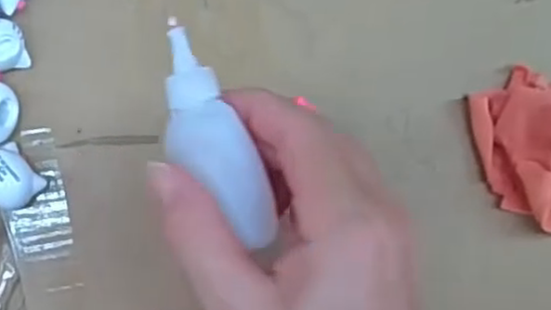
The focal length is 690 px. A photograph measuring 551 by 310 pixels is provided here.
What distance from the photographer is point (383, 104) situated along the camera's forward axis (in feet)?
1.051

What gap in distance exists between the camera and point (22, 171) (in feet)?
0.872

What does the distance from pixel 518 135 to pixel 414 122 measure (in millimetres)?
41

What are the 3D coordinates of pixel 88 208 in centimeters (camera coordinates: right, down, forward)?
(-8.0, 2.3, 28.8)

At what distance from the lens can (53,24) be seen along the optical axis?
0.295 m

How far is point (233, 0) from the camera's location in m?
0.310

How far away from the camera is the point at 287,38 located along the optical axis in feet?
1.024

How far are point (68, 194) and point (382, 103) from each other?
0.143 meters

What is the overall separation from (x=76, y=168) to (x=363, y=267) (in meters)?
0.136

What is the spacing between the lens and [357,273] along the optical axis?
0.211m

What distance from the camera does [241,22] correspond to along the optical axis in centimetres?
31.0

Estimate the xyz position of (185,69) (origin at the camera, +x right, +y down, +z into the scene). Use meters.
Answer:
(-0.031, -0.029, 0.234)

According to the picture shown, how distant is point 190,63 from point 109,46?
7.9 cm

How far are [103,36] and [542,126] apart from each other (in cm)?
18.6

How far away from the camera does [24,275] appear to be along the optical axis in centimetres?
27.9

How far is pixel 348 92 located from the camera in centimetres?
31.4

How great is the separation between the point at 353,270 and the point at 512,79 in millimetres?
155

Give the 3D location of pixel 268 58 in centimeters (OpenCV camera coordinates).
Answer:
(-0.5, -4.1, 30.9)
